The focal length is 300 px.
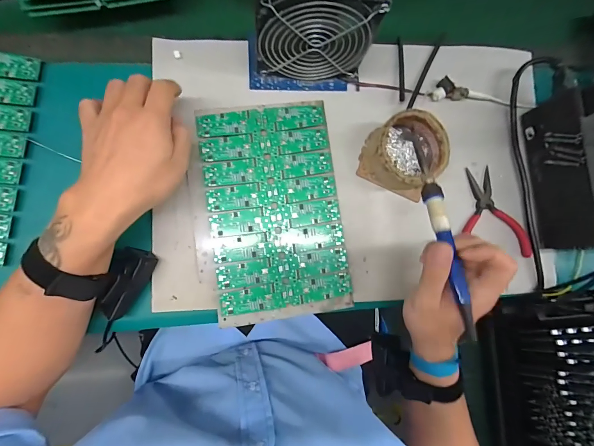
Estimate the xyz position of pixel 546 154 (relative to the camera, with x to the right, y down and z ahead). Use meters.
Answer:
(0.297, -0.081, 0.363)

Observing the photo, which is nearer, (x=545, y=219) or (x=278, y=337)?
(x=545, y=219)

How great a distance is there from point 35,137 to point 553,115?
58.9cm

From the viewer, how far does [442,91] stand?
1.270 feet

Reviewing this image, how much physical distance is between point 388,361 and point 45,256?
1.170ft

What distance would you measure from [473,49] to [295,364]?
0.486 meters

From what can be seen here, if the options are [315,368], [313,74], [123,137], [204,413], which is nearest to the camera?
[123,137]

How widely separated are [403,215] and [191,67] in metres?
0.309

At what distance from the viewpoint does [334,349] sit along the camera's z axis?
50.8cm

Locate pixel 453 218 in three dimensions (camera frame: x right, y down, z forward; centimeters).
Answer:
(20.4, -0.5, 39.6)

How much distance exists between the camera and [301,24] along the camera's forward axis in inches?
11.36

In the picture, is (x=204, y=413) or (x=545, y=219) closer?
(x=204, y=413)

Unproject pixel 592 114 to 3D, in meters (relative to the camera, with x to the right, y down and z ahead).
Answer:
(0.317, -0.117, 0.327)

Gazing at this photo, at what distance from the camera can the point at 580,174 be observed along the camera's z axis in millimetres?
337

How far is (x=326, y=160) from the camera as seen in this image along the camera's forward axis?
0.365 meters

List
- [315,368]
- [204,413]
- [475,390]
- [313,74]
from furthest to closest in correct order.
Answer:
[475,390]
[315,368]
[313,74]
[204,413]

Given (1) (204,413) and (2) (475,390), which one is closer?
(1) (204,413)

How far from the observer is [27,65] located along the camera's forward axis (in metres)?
0.333

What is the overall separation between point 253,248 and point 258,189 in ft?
0.220

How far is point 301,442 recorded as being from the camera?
0.283 m

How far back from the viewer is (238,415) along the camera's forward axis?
0.319 meters

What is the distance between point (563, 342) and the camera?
49.9 centimetres

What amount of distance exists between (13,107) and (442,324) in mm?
495
